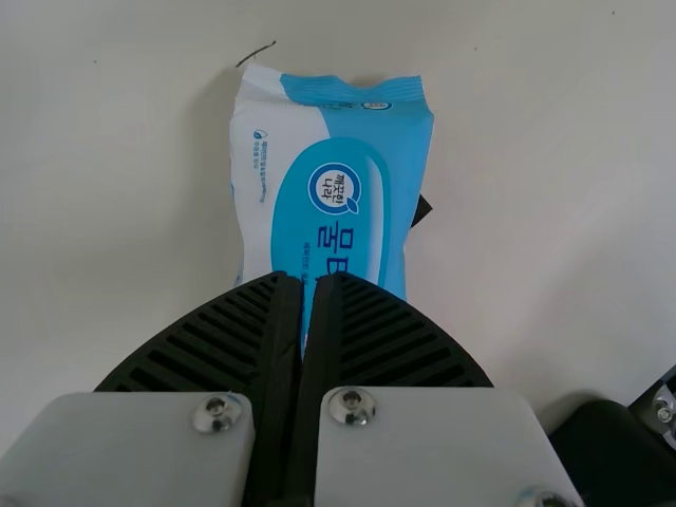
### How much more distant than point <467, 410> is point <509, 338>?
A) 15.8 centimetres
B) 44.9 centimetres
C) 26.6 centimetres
A

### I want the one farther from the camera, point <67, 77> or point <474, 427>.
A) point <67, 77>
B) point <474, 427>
A

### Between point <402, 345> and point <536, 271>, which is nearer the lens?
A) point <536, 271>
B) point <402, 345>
B

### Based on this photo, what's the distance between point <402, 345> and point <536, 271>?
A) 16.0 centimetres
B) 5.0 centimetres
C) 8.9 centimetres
A

